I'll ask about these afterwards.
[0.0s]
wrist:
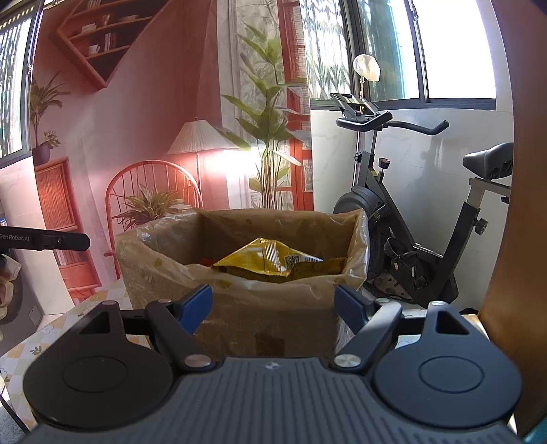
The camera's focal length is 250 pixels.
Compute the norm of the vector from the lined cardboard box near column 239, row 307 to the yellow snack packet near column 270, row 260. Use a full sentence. Between the lined cardboard box near column 239, row 307 and the yellow snack packet near column 270, row 260, the distance is 57 mm.
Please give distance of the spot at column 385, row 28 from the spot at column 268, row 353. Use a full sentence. The spot at column 268, row 353 lies at a distance from the spot at column 385, row 28 of about 1926 mm.
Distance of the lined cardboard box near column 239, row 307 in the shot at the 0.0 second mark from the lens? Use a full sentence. Along the camera's viewing axis, the lined cardboard box near column 239, row 307 in the shot at the 0.0 second mark is 199 mm out.
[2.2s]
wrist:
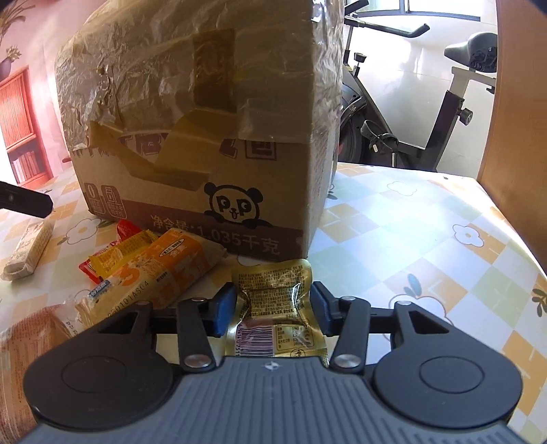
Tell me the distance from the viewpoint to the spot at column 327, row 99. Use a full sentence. Seen from the camera, the spot at column 327, row 99 lies at a depth of 165 mm.
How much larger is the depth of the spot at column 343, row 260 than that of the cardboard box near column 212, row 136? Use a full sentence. Depth-wise, the spot at column 343, row 260 exceeds the cardboard box near column 212, row 136 by 47 mm.
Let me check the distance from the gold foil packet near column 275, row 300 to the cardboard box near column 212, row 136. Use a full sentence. Measured in 3D, the distance from the gold foil packet near column 275, row 300 to the cardboard box near column 212, row 136 is 109 mm.
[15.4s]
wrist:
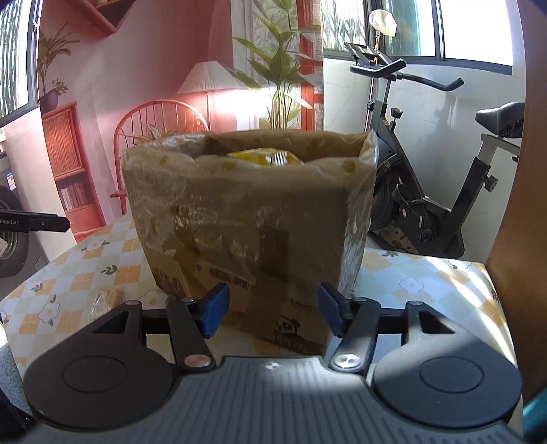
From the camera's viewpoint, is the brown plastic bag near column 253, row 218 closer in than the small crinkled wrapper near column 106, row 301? Yes.
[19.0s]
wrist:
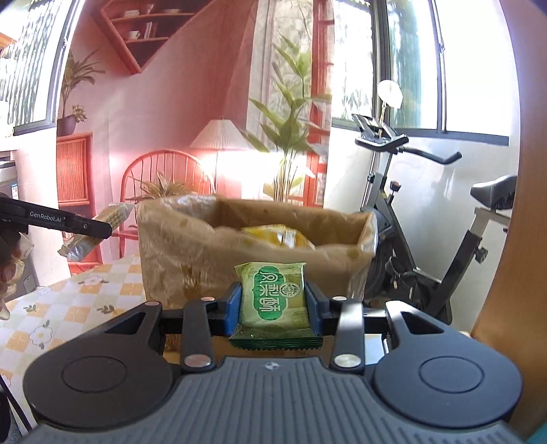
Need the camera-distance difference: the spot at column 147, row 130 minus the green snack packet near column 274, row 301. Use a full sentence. Taking the green snack packet near column 274, row 301 as the reference, the spot at column 147, row 130 is farther away by 751 mm.
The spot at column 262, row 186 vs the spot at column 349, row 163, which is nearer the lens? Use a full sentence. Depth-wise, of the spot at column 262, row 186 and the spot at column 349, row 163, the nearer is the spot at column 262, row 186.
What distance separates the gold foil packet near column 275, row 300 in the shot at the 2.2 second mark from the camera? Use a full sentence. Looking through the camera, the gold foil packet near column 275, row 300 in the shot at the 2.2 second mark is about 138 mm away.
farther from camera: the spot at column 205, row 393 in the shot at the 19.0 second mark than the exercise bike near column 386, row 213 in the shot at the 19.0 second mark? No.
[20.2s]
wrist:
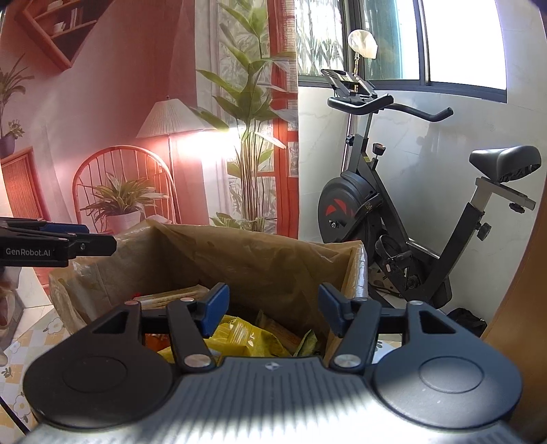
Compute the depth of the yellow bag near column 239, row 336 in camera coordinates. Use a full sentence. The yellow bag near column 239, row 336 appears at a camera distance of 182 mm.
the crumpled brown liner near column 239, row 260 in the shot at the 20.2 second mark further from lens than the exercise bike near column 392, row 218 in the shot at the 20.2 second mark No.
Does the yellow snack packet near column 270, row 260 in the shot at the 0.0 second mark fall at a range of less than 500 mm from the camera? Yes.
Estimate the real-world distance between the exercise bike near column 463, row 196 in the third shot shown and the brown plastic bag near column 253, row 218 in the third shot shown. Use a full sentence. The Euclidean distance from the exercise bike near column 463, row 196 in the third shot shown to the brown plastic bag near column 253, row 218 in the third shot shown measures 839 mm.
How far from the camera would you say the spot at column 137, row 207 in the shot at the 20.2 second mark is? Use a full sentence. The depth of the spot at column 137, row 207 in the shot at the 20.2 second mark is 846 mm.
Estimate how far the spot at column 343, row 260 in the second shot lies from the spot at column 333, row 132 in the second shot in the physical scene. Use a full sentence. A straight line from the spot at column 333, row 132 in the second shot to the spot at column 343, row 260 in the second shot would be 126 mm long.
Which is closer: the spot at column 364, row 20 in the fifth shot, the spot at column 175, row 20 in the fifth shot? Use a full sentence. Of the two, the spot at column 364, row 20 in the fifth shot and the spot at column 175, row 20 in the fifth shot, the one nearest the camera is the spot at column 175, row 20 in the fifth shot.
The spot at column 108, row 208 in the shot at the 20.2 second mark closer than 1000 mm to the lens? Yes.
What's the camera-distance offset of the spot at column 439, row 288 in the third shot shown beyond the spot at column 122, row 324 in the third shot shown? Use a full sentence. Taking the spot at column 122, row 324 in the third shot shown as the reference, the spot at column 439, row 288 in the third shot shown is farther away by 277 mm.
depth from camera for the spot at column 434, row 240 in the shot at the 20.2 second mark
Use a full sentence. Looking through the camera, the spot at column 434, row 240 in the shot at the 20.2 second mark is about 1029 mm away.
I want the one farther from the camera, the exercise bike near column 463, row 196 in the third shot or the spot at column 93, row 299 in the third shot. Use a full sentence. When the exercise bike near column 463, row 196 in the third shot and the spot at column 93, row 299 in the third shot are compared by camera distance, the farther is the exercise bike near column 463, row 196 in the third shot.
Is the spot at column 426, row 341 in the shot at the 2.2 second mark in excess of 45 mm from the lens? Yes.
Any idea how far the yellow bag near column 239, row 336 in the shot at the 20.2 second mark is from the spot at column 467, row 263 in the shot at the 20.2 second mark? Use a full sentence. The estimated distance from the spot at column 467, row 263 in the shot at the 20.2 second mark to the yellow bag near column 239, row 336 in the shot at the 20.2 second mark is 1096 mm.
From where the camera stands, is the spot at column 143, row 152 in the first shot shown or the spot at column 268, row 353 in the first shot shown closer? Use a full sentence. Between the spot at column 143, row 152 in the first shot shown and the spot at column 268, row 353 in the first shot shown, the one closer to the camera is the spot at column 268, row 353 in the first shot shown.
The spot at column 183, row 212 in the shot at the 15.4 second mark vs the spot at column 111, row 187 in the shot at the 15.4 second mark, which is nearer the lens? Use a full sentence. In the depth comparison of the spot at column 183, row 212 in the shot at the 15.4 second mark and the spot at column 111, row 187 in the shot at the 15.4 second mark, the closer one is the spot at column 183, row 212 in the shot at the 15.4 second mark.
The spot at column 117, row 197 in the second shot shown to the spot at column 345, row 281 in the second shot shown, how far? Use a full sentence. Taking depth into account, the spot at column 117, row 197 in the second shot shown and the spot at column 345, row 281 in the second shot shown are 233 mm apart.
